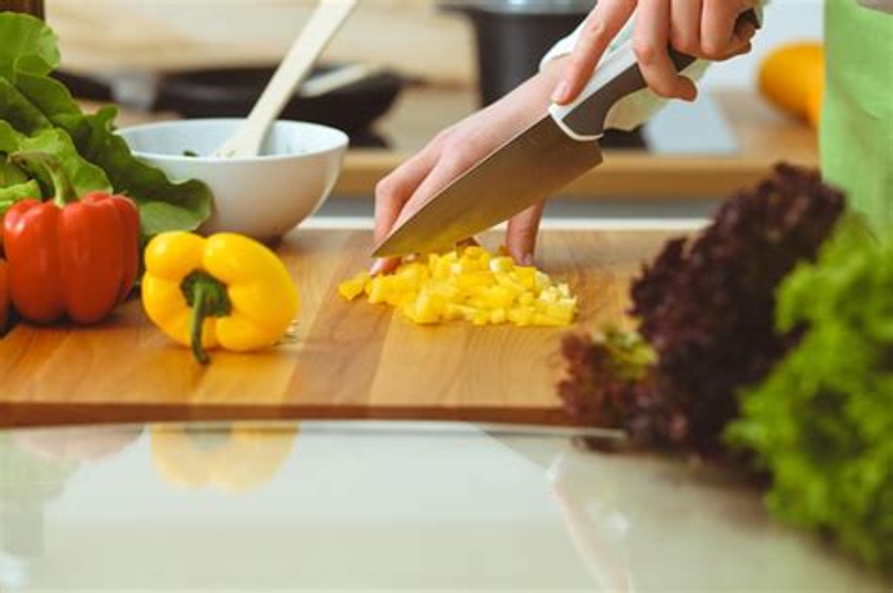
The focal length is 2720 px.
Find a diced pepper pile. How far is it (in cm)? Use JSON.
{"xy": [468, 290], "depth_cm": 172.9}
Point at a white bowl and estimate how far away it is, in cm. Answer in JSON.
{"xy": [247, 179], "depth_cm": 188.8}
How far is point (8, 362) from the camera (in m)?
1.639
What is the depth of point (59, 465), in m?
1.438
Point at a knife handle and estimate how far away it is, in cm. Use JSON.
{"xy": [615, 89], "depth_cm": 176.8}
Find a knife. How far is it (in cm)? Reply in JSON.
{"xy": [528, 164], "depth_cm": 177.4}
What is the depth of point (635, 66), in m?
1.753
